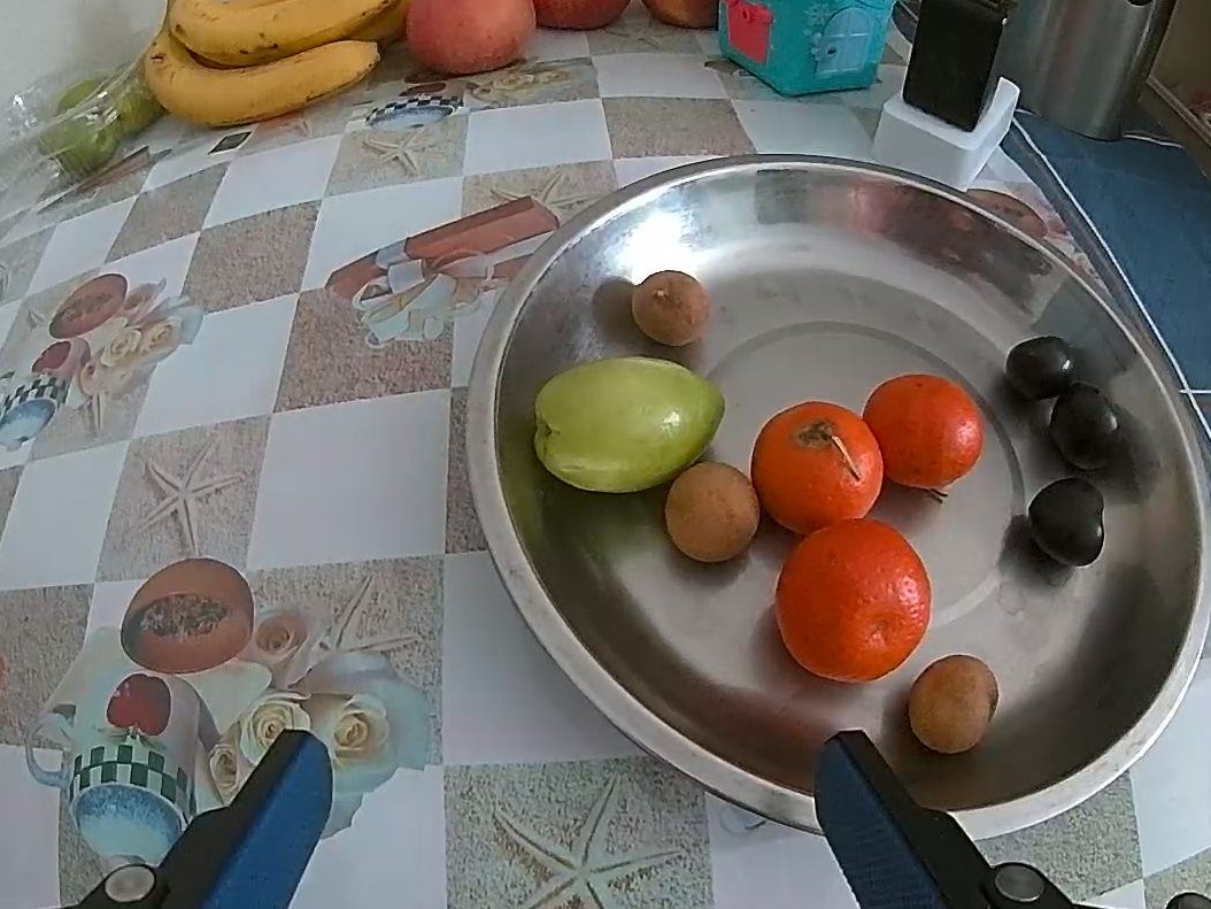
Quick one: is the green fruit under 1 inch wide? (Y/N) N
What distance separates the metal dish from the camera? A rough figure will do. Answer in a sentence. It's about 6 inches away.
